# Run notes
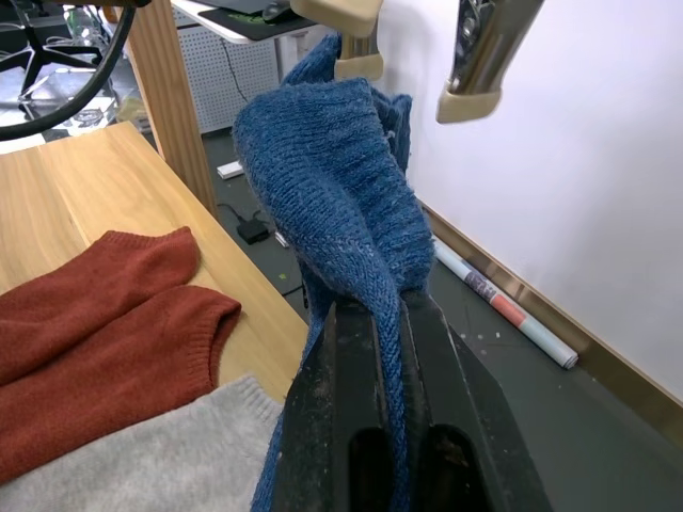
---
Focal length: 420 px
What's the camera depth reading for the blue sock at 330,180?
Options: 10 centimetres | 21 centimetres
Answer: 10 centimetres
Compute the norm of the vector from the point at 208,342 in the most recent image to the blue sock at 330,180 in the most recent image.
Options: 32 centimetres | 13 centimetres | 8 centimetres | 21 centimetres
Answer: 21 centimetres
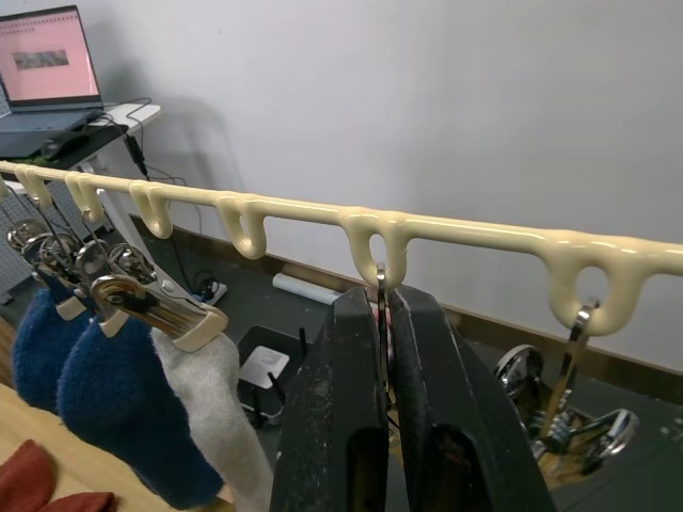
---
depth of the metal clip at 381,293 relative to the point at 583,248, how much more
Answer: 2 centimetres
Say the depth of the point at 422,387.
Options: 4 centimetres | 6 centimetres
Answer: 6 centimetres
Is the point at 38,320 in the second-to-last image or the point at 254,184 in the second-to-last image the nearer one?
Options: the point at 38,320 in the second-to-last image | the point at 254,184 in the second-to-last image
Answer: the point at 254,184 in the second-to-last image
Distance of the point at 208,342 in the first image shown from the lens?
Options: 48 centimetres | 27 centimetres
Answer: 27 centimetres
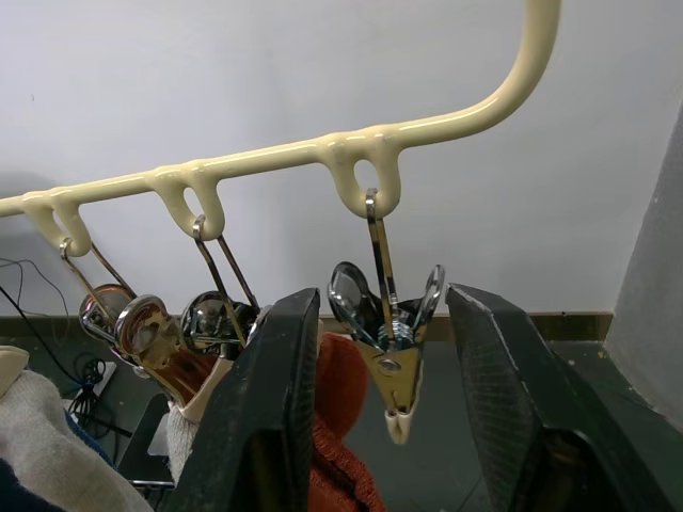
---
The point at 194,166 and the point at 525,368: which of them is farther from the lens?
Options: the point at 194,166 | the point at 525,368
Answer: the point at 194,166
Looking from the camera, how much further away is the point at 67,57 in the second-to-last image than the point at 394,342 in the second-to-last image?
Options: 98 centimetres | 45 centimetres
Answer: 98 centimetres
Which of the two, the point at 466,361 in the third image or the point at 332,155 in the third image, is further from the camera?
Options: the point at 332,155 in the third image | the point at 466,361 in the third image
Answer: the point at 332,155 in the third image
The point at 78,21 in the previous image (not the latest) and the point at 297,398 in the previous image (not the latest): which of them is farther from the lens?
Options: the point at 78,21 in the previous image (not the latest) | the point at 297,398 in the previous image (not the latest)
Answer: the point at 78,21 in the previous image (not the latest)
